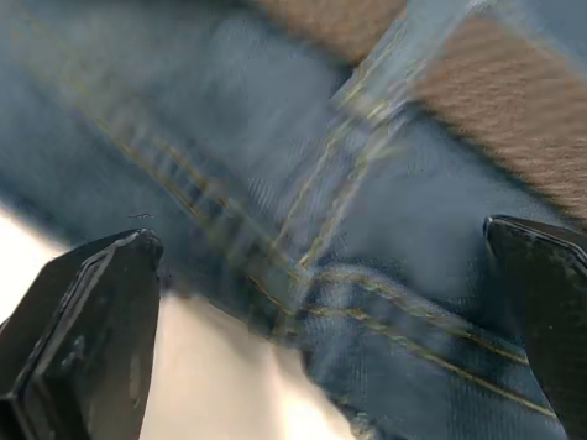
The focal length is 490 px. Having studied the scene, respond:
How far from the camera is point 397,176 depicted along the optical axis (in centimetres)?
10.9

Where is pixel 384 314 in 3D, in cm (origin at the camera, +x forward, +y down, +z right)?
(10.7, 2.0, 2.0)

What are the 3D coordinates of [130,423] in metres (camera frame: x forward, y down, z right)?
(0.077, 0.032, -0.026)

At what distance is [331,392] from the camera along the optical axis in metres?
0.112

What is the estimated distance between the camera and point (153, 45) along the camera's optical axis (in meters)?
0.127

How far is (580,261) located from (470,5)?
7.5 cm

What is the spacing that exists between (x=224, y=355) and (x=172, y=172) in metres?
0.047

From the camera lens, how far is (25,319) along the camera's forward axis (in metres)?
0.066

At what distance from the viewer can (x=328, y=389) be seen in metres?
0.112

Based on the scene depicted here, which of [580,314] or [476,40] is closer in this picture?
[580,314]

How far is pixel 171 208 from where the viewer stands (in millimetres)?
118

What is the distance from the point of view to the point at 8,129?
12.9 cm

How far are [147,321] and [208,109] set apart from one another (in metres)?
0.055

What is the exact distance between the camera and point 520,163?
11.0 centimetres

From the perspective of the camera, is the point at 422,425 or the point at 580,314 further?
the point at 422,425

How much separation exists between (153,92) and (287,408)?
8.6 cm

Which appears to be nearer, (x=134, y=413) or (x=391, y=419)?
(x=134, y=413)

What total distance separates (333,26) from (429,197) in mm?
48

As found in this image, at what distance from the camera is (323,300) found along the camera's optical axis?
107 mm

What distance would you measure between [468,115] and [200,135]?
0.064 metres

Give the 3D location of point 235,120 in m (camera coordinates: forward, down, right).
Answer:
(0.118, -0.024, -0.014)
